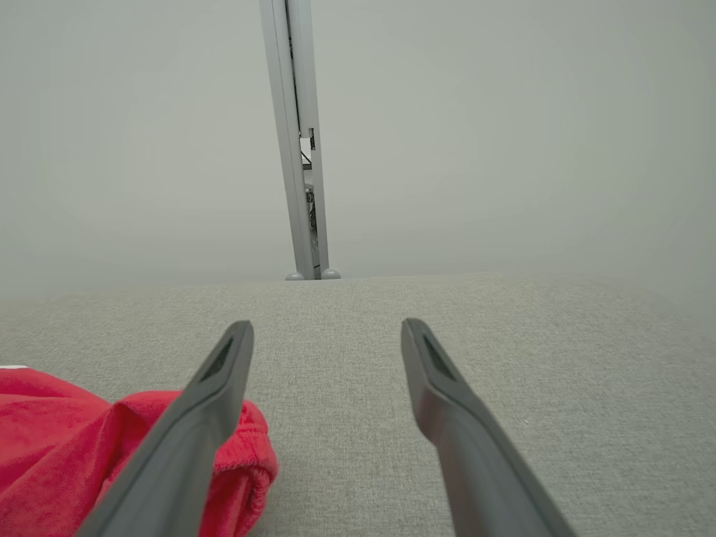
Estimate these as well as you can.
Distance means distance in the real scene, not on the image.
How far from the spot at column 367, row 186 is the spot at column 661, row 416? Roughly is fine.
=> 53 cm
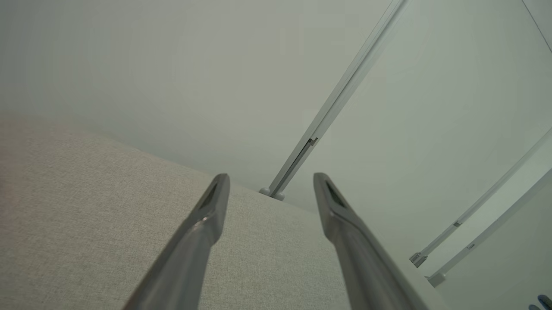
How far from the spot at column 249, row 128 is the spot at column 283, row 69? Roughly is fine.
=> 21 cm
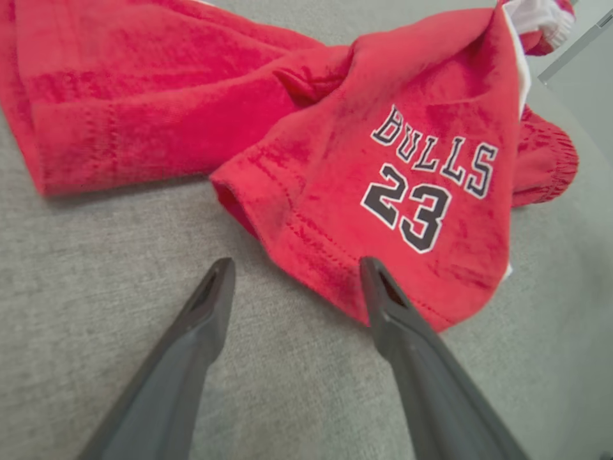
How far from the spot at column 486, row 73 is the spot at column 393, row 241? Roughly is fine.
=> 11 cm
